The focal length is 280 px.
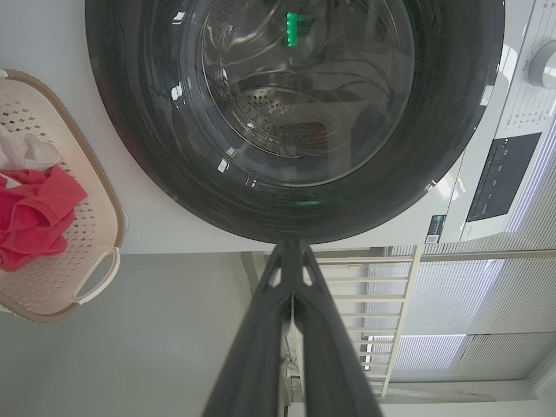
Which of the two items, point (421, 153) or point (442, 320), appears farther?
point (442, 320)

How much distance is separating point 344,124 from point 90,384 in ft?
2.378

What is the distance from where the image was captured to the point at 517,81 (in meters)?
0.359

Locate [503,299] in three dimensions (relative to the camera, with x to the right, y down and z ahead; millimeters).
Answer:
(1650, 663, 1907)

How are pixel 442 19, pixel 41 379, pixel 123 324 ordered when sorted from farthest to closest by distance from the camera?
pixel 123 324
pixel 41 379
pixel 442 19

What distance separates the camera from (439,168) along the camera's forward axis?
1.243ft

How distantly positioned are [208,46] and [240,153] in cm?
15.6

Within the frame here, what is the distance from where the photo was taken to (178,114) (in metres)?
0.407

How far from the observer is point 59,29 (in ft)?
1.221

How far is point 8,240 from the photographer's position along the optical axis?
328 mm

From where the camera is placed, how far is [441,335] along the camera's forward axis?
2228 millimetres

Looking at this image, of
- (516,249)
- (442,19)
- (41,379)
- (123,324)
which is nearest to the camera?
(442,19)

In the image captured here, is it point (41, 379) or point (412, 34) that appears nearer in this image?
point (412, 34)

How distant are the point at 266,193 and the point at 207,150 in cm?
11.2

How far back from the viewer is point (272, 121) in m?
0.450

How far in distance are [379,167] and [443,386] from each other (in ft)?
11.042

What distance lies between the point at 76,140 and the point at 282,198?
33.0 centimetres

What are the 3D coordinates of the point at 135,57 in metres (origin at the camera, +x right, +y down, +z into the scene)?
(-0.173, -0.185, 0.357)

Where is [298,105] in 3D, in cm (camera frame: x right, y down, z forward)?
(3.3, -15.6, 43.2)

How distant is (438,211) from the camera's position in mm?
480

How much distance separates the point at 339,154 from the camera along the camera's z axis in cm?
44.2

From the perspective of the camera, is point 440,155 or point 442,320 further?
point 442,320

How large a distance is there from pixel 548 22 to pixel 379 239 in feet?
1.249
